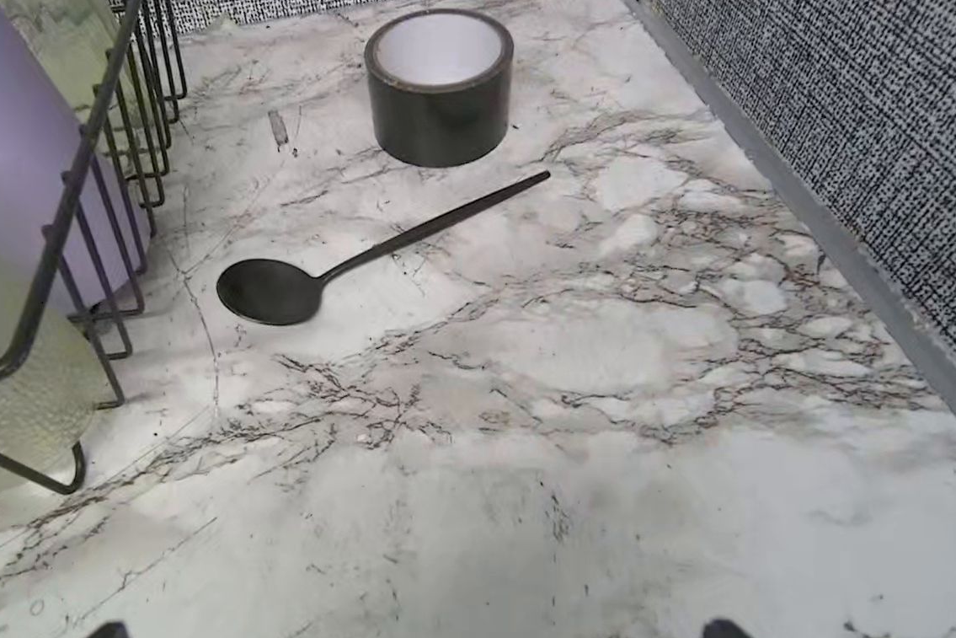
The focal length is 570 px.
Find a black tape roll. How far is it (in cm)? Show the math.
Pixel: (432, 129)
Edge pixels: (439, 8), (439, 166)
Span in the image = 166 - 8 = 158 px
Actual span ~ 10.3 cm
Distance from the camera = focal length * actual span / span in the image = 570 * 10.3 / 158 = 37.2 cm
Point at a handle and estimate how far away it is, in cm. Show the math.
Pixel: (477, 206)
Edge pixels: (319, 279), (548, 172)
Span in the image = sqrt((548 - 319)**2 + (279 - 172)**2) = 253 px
Actual span ~ 15.4 cm
Distance from the camera = focal length * actual span / span in the image = 570 * 15.4 / 253 = 34.7 cm
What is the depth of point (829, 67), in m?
0.368
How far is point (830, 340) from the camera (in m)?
0.271
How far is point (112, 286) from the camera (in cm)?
28.7
